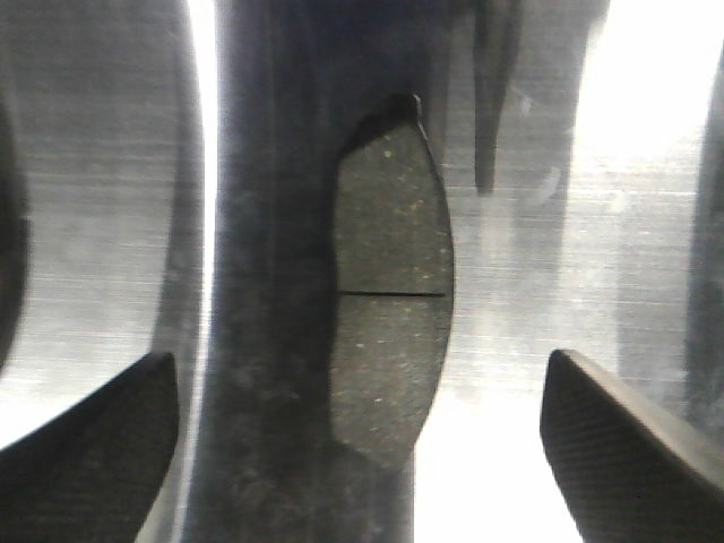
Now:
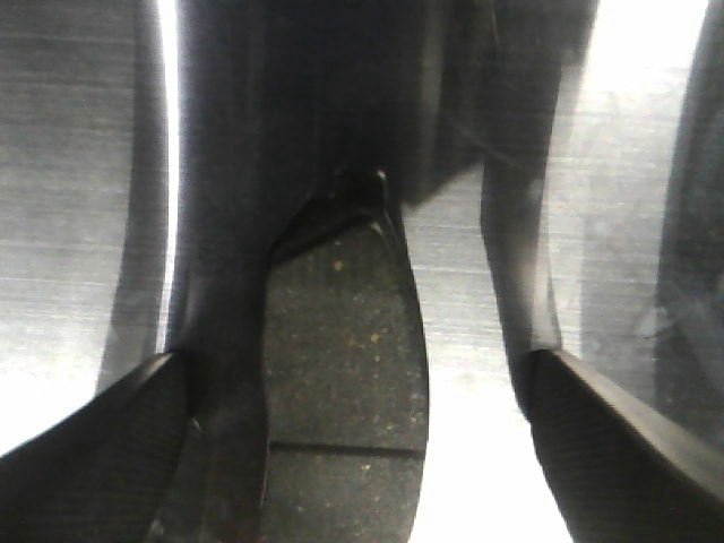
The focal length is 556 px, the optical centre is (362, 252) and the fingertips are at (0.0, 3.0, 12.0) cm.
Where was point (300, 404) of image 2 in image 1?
[361, 260]
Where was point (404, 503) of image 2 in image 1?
[437, 338]
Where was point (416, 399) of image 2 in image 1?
[444, 253]
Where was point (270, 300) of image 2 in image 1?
[340, 182]
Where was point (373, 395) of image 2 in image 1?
[413, 251]
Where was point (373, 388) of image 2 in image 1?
[413, 246]
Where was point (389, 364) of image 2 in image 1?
[424, 227]
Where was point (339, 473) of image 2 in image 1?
[389, 315]
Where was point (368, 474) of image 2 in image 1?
[410, 315]
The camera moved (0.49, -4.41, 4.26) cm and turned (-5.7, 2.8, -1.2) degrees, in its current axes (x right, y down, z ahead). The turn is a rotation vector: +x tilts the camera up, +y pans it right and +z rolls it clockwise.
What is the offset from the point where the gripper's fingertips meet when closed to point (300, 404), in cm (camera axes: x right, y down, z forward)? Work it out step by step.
Match in image 1: (361, 260)
Lens distortion: small
Without the rotation = (361, 260) rotated by (5.7, -2.8, 1.2) degrees = (334, 204)
Shift in y = 204 - 404 = -200 px
Pixels from centre = 204 - 252 = -48 px
Depth = (focal length × move down - pixels from centre × move ahead) / shift = (556 × (-4.41) - (-48) × 4.26) / (-200) = (-2451.96 - (-204.48)) / (-200) = -2247.48 / (-200) = 11.2 cm
Right of the camera = (x - centre x) × depth / focal length = (300 - 362) × 11.2 / 556 = -1.2 cm
Down from the camera = (y - centre y) × depth / focal length = (404 - 252) × 11.2 / 556 = 3.1 cm
Offset = (right, down, depth) - fingertips = (-1.2, 3.1, 11.2) - (0.0, 3.0, 12.0) = (-1.2, 0.1, -0.8) cm
Between the fingers? yes
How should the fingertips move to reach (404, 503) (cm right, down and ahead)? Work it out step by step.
Match in image 1: (437, 338)
Lens distortion: small
Without the rotation = (437, 338) rotated by (5.7, -2.8, 1.2) degrees = (408, 283)
Shift in y = 283 - 503 = -220 px
Pixels from centre = 283 - 252 = 31 px
Depth = (focal length × move down - pixels from centre × move ahead) / shift = (556 × (-4.41) - 31 × 4.26) / (-220) = (-2451.96 - 132.06) / (-220) = -2584.02 / (-220) = 11.7 cm
Right of the camera = (x - centre x) × depth / focal length = (404 - 362) × 11.7 / 556 = 0.9 cm
Down from the camera = (y - centre y) × depth / focal length = (503 - 252) × 11.7 / 556 = 5.3 cm
Offset = (right, down, depth) - fingertips = (0.9, 5.3, 11.7) - (0.0, 3.0, 12.0) = (0.9, 2.3, -0.3) cm
Between the fingers? no
